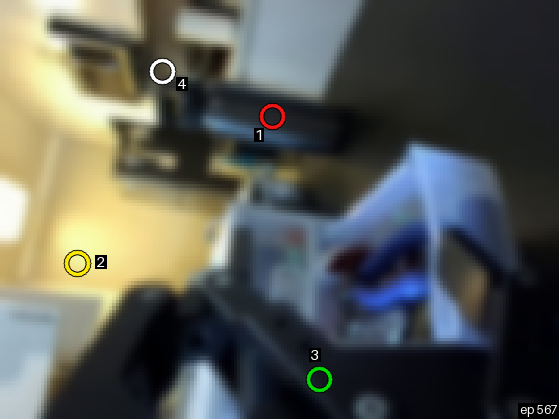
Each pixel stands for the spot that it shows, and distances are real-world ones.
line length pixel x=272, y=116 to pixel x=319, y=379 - 0.59 m
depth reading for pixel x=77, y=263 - 3.75 m
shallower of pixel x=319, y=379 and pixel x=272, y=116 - pixel x=319, y=379
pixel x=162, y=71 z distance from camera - 3.22 m
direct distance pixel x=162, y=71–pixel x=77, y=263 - 1.85 m
